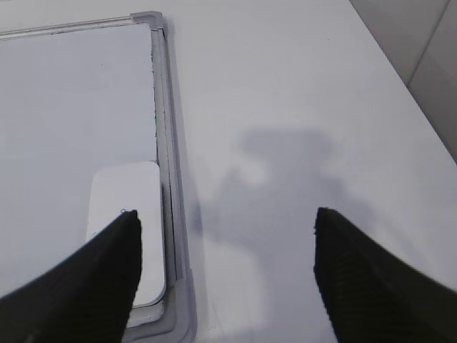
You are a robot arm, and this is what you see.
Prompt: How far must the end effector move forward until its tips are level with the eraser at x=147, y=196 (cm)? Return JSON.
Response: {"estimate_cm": 16.7}

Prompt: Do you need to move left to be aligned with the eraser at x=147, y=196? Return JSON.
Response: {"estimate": true}

